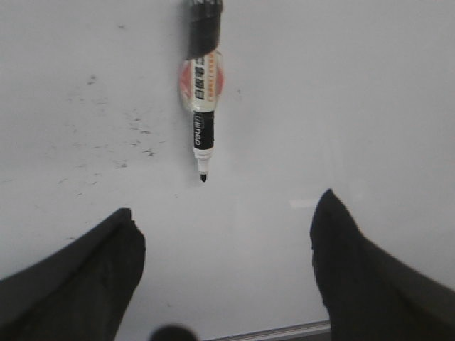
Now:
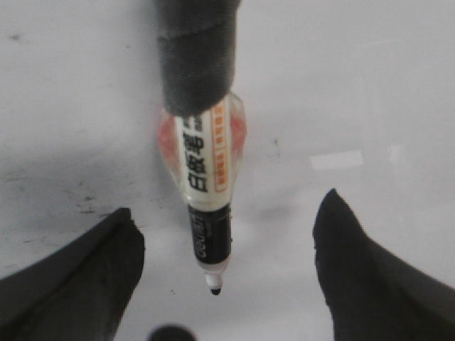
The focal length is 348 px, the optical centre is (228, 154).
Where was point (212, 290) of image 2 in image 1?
[202, 176]
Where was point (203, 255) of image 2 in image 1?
[199, 143]
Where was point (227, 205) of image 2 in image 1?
[213, 112]
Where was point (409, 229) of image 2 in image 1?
[317, 157]
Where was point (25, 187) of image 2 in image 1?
[105, 109]
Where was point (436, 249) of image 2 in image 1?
[336, 174]
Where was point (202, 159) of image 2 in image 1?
[203, 80]
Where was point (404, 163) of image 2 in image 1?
[307, 109]
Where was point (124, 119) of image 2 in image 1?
[163, 72]
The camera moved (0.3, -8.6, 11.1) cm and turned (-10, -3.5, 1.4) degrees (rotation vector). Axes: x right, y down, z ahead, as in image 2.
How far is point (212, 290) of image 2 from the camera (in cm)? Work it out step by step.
Same point in image 1: (202, 176)
Lens distortion: small
With the camera's turn undone = (202, 176) rotated by (10, 3.5, -1.4) degrees = (223, 115)
Disparity in y = 115 - 290 = -175 px
Pixels from centre = 115 - 154 = -39 px
Depth = (focal length * move down - pixels from centre * move ahead) / disparity = (348 * (-8.6) - (-39) * 11.1) / (-175) = (-2992.8 - (-432.9)) / (-175) = -2559.9 / (-175) = 14.6 cm
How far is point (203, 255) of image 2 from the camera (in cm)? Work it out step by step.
Same point in image 1: (199, 143)
Lens distortion: small
With the camera's turn undone = (199, 143) rotated by (10, 3.5, -1.4) degrees = (219, 82)
Disparity in y = 82 - 255 = -173 px
Pixels from centre = 82 - 154 = -72 px
Depth = (focal length * move down - pixels from centre * move ahead) / disparity = (348 * (-8.6) - (-72) * 11.1) / (-173) = (-2992.8 - (-799.2)) / (-173) = -2193.6 / (-173) = 12.7 cm
